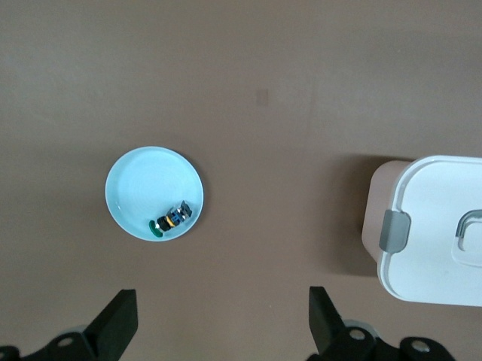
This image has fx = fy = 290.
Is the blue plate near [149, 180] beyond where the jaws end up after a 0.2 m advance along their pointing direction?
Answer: yep
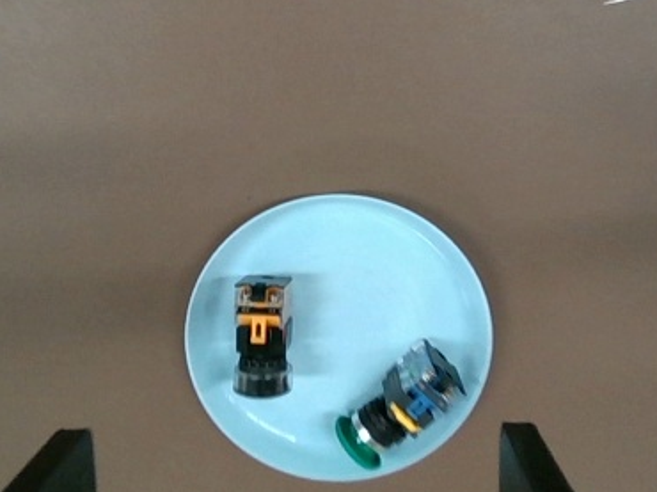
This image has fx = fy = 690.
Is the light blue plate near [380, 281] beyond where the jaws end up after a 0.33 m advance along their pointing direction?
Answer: nope
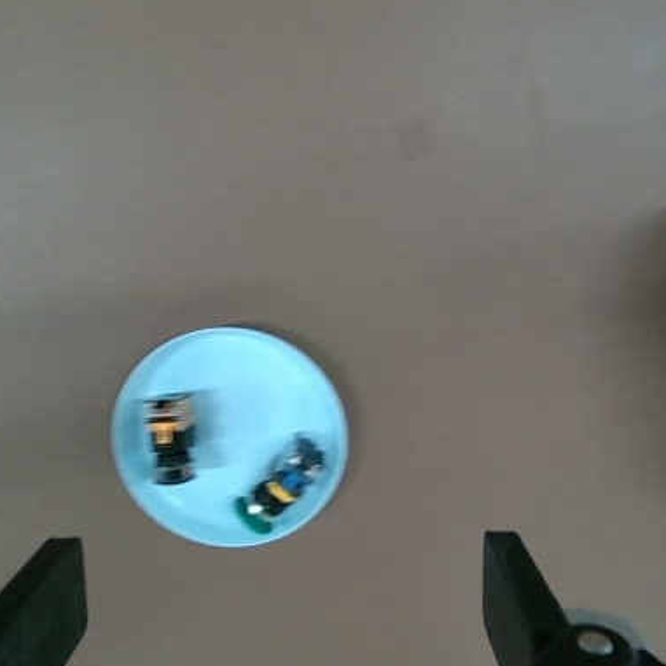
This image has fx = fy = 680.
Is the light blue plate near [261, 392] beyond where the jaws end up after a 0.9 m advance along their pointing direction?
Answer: nope
